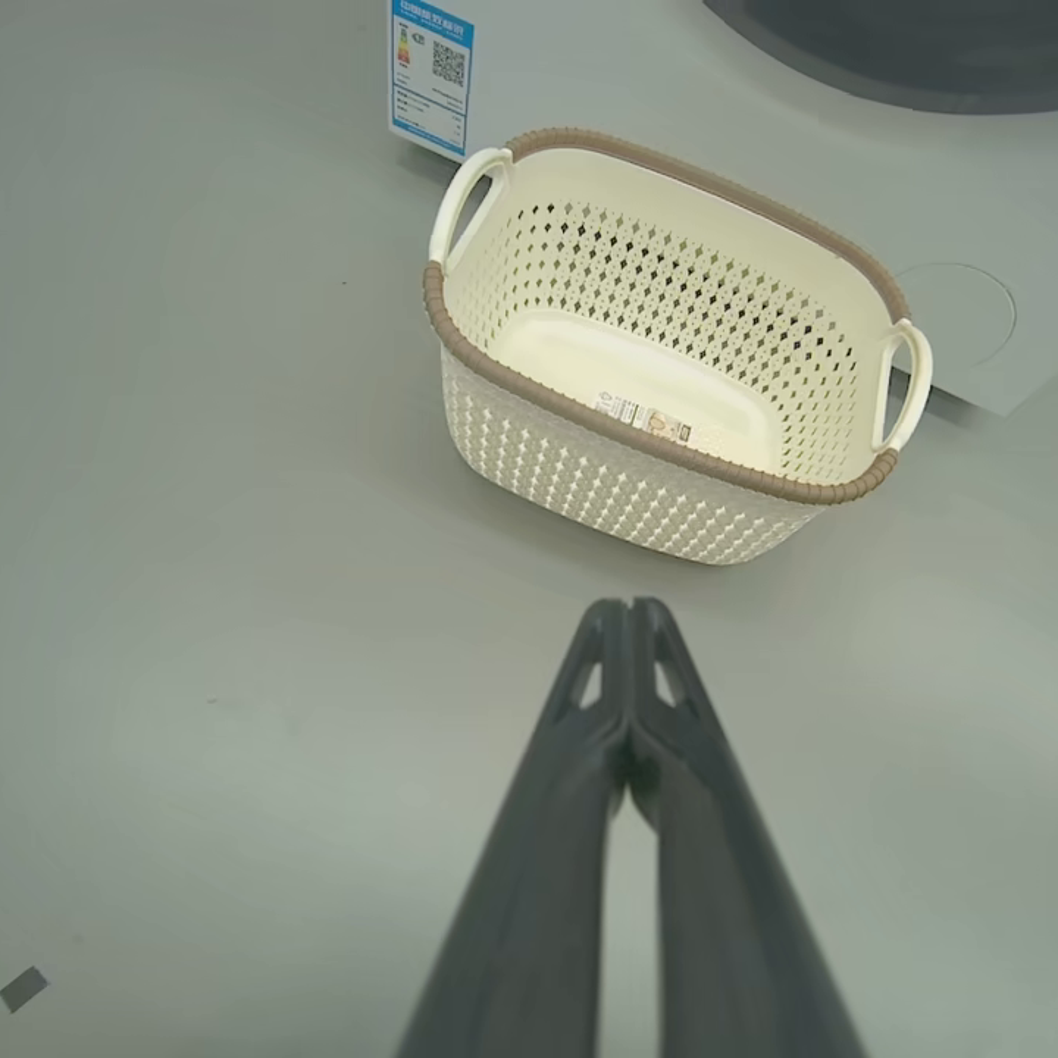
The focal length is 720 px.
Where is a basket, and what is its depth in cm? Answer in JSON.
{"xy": [632, 479], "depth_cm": 41.1}
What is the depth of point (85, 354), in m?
0.47
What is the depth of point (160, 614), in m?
0.41
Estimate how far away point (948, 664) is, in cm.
52.6
